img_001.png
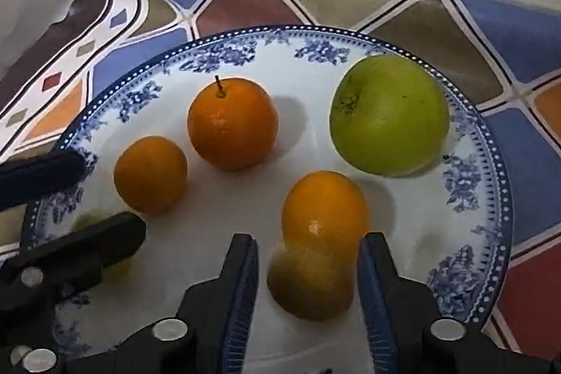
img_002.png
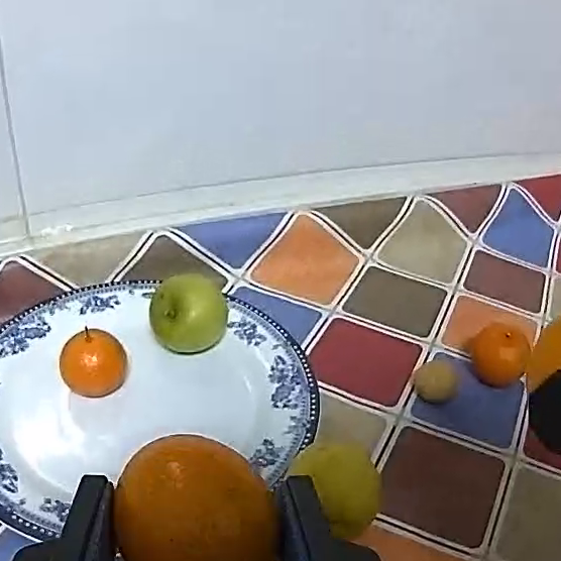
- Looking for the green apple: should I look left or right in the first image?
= right
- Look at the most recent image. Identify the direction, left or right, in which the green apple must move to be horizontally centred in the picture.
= right
